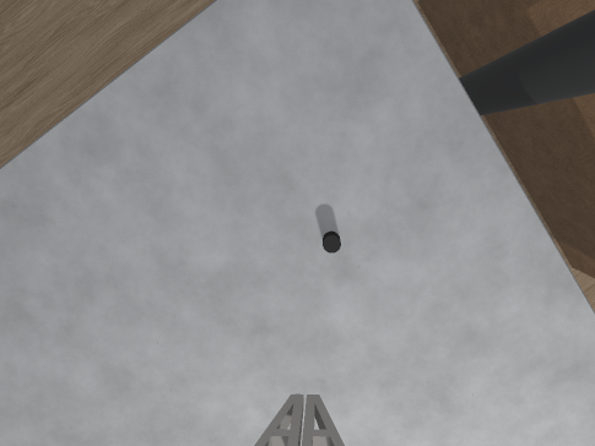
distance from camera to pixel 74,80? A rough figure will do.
1368 mm

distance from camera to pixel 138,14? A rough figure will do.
1325 mm

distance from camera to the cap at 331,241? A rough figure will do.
440 mm

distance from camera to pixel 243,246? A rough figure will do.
471 mm

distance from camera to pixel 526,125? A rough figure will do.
1083 mm

